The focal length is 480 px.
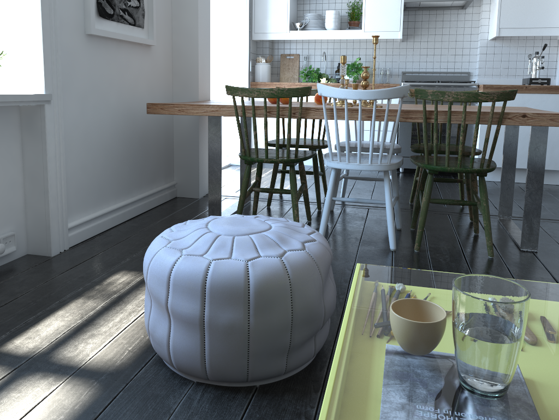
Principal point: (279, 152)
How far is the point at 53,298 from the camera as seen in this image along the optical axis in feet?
6.04

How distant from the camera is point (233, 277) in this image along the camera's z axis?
125 centimetres

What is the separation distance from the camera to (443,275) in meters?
6.85

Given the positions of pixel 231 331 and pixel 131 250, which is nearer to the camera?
pixel 231 331

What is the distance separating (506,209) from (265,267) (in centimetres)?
231

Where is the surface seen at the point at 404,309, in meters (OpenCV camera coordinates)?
(0.21, 0.26, 0.80)

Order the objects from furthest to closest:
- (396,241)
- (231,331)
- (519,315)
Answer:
(396,241) > (231,331) > (519,315)

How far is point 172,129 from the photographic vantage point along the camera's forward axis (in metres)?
3.51

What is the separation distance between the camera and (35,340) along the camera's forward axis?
1538 mm

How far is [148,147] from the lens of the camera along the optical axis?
3177 mm

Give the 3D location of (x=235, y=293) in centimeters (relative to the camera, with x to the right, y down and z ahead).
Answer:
(-11, 36, 124)

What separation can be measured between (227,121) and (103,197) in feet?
35.8

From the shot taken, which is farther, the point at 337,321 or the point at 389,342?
the point at 389,342

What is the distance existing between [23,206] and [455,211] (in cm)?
261

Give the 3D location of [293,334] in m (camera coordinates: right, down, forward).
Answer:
(0.04, 0.49, 1.29)

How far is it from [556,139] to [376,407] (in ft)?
24.0

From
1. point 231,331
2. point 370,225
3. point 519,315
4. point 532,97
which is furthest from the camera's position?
point 532,97

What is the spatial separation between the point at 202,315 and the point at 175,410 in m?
0.24

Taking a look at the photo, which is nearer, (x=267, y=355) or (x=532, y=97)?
(x=267, y=355)

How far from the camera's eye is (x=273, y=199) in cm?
354

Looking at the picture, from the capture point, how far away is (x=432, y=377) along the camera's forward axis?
903 centimetres

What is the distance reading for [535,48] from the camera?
4.77 metres

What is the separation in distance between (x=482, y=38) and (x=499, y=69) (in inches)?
14.3
